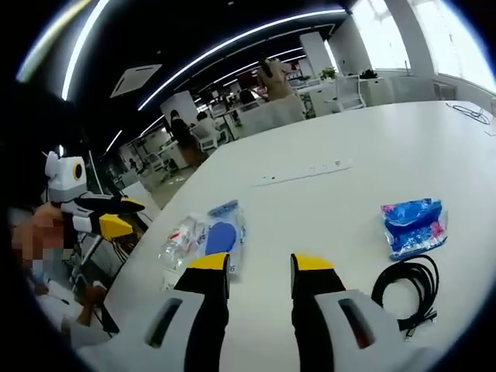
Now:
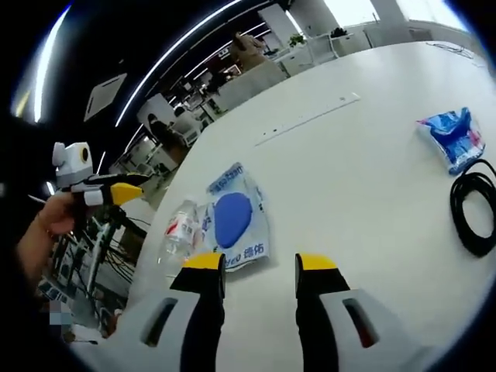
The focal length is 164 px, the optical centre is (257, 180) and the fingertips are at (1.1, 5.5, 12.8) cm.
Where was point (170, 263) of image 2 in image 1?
[167, 259]
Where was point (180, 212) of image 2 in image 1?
[183, 225]
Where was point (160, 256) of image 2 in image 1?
[160, 253]
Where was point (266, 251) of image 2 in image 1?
[236, 271]
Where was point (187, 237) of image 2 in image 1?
[184, 245]
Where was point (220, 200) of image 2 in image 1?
[215, 225]
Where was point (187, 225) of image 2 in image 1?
[187, 236]
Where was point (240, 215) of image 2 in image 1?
[226, 241]
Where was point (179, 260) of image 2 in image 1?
[174, 260]
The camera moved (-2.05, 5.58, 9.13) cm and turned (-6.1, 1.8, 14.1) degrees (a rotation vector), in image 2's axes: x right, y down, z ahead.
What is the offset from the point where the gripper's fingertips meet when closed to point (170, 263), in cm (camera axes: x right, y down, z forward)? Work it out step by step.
Same point in image 1: (167, 259)
Lens distortion: large, but it has little effect on this depth
Without the rotation = (167, 259) rotated by (6.1, -1.8, -14.1) degrees = (184, 259)
Shift in x = 184 - 170 = 14 px
Pixels from centre = 184 - 257 = -73 px
Depth = (focal length * move right - pixels from centre * move ahead) / shift = (164 * (-2.05) - (-73) * 9.13) / 14 = (-336.2 - (-666.49)) / 14 = 330.29 / 14 = 23.6 cm
Right of the camera: about -15.6 cm
Down from the camera: about 14.8 cm
From the fingertips = (right, down, depth) - fingertips = (-15.6, 14.8, 23.6) - (1.1, 5.5, 12.8) = (-16.7, 9.3, 10.8) cm
Would closing now pinch that exact spot? no
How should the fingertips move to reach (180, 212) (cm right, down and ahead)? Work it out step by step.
Same point in image 1: (183, 225)
Lens distortion: too large to triangulate
Depth: about 29.5 cm
Right of the camera: about -15.2 cm
Down from the camera: about 6.4 cm
From the fingertips = (right, down, depth) - fingertips = (-15.2, 6.4, 29.5) - (1.1, 5.5, 12.8) = (-16.3, 0.9, 16.7) cm
Would closing now pinch that exact spot? no
